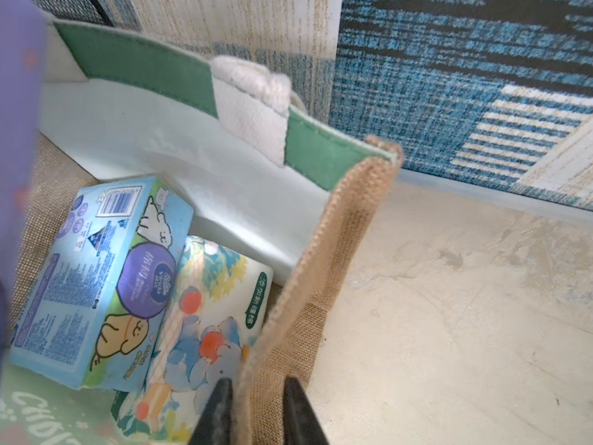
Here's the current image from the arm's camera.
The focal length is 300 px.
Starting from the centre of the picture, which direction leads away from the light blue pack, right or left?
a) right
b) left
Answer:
a
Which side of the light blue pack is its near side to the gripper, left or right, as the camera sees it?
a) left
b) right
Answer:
b
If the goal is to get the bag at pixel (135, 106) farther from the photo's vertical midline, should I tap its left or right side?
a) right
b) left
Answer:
a
